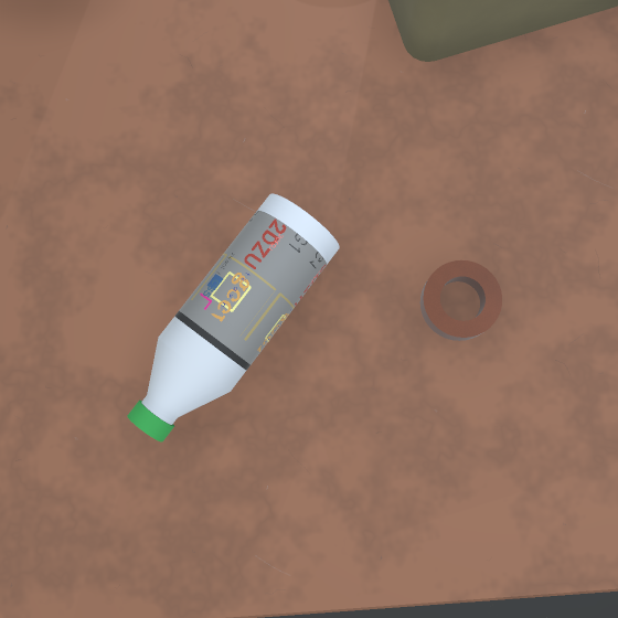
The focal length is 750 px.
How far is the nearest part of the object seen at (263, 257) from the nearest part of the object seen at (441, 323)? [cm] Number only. 7
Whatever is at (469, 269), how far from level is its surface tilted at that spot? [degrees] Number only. 0
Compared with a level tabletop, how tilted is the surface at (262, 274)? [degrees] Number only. 9
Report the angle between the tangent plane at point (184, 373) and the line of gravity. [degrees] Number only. 62
